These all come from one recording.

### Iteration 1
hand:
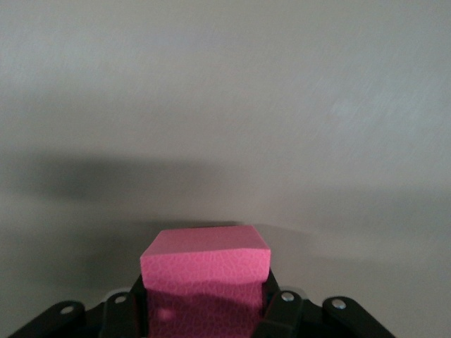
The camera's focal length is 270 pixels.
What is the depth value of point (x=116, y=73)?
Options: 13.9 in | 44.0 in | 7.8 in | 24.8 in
7.8 in
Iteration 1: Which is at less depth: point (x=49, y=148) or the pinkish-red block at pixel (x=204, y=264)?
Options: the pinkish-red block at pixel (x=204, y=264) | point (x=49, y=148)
the pinkish-red block at pixel (x=204, y=264)
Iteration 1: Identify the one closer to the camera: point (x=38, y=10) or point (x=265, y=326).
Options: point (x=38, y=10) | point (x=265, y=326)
point (x=265, y=326)

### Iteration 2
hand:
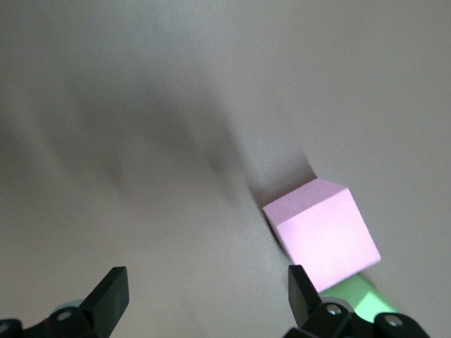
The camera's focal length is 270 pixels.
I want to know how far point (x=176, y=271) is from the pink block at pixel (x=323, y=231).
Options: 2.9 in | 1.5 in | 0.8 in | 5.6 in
5.6 in
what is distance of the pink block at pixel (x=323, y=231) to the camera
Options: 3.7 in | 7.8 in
7.8 in
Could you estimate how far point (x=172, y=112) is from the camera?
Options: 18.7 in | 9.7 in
9.7 in

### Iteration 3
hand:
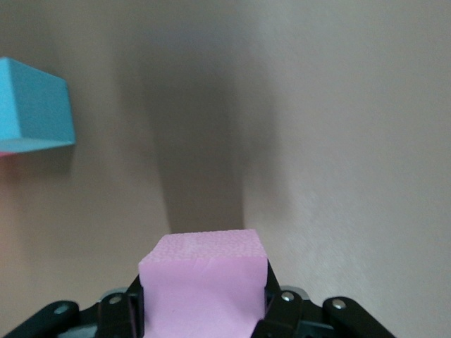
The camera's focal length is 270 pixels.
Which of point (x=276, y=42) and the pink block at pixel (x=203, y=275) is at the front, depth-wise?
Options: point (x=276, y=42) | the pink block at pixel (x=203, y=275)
the pink block at pixel (x=203, y=275)
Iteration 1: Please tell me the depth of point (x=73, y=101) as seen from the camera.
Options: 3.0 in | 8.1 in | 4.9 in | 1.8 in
8.1 in

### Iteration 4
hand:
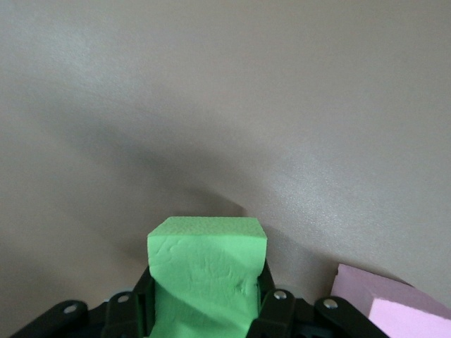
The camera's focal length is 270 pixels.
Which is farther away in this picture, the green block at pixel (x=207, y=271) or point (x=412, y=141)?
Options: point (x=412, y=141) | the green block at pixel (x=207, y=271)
point (x=412, y=141)
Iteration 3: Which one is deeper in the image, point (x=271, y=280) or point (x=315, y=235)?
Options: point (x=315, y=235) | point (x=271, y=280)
point (x=315, y=235)
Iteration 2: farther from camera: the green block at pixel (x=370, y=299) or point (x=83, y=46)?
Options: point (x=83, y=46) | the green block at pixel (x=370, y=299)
point (x=83, y=46)

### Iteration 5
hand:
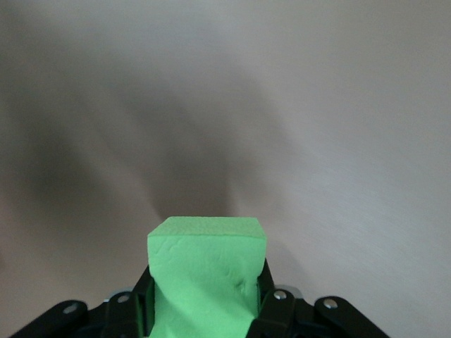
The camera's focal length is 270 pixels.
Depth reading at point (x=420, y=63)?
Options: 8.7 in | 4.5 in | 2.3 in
8.7 in
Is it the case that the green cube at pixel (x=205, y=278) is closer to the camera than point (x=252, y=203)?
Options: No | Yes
Yes
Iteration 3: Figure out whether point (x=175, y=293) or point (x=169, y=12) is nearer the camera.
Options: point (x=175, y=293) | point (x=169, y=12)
point (x=175, y=293)
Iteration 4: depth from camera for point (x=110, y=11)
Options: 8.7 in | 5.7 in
8.7 in
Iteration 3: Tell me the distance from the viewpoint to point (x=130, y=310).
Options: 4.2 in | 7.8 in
4.2 in
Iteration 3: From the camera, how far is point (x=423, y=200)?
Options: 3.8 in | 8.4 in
8.4 in
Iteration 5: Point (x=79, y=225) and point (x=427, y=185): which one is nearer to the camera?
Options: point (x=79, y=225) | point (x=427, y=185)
point (x=427, y=185)
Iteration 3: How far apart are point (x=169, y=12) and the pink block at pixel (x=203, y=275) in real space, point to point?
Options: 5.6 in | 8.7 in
8.7 in
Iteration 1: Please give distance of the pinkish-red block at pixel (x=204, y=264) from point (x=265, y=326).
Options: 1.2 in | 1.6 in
1.6 in
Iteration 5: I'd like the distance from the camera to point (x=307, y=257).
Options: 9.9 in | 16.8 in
9.9 in
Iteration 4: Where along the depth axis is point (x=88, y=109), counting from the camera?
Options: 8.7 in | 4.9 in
8.7 in
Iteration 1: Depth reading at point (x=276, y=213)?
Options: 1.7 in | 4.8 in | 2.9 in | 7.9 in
7.9 in
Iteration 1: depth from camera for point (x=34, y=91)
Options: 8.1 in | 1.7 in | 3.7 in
8.1 in
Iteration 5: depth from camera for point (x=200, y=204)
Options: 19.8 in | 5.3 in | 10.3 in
10.3 in
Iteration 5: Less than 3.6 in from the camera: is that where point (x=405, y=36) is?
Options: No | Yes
No
